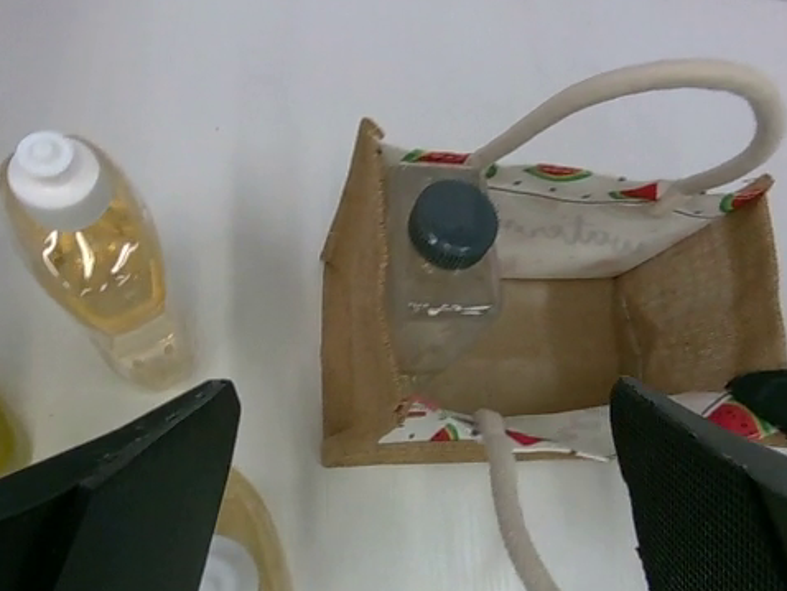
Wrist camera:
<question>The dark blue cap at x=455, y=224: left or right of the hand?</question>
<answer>right</answer>
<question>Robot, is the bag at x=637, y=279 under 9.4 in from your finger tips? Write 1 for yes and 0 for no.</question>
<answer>0</answer>
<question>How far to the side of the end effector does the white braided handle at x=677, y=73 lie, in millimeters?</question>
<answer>right by 84 mm</answer>
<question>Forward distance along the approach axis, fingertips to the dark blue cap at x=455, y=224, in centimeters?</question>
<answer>11.0 cm</answer>
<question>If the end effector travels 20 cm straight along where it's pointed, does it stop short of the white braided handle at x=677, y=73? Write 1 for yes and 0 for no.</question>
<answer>0</answer>
